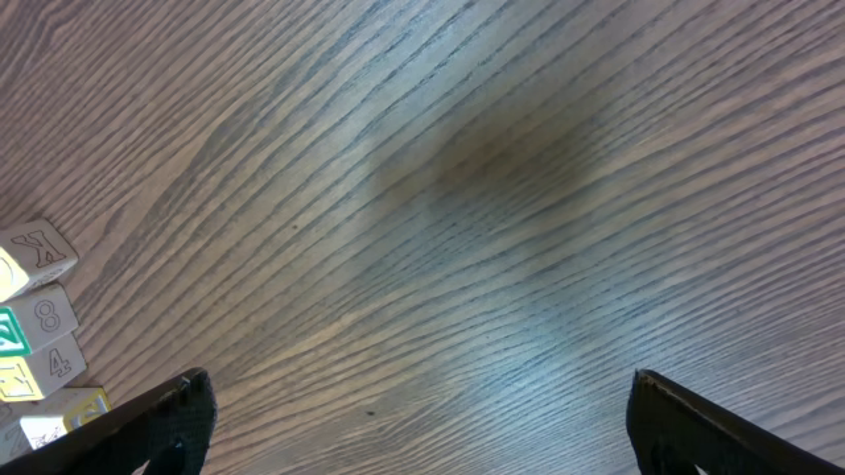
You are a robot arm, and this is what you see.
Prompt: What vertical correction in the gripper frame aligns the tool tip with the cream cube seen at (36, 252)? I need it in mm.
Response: Down: 33 millimetres.

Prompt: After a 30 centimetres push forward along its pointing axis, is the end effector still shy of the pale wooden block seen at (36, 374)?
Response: Nope.

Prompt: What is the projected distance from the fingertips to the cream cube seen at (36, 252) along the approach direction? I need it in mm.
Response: 133 millimetres.

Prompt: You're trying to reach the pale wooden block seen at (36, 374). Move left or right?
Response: Left.

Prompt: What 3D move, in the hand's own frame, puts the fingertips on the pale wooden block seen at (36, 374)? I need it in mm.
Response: Left: 223 millimetres, down: 105 millimetres, forward: 118 millimetres.

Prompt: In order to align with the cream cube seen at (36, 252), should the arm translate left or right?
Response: Left.

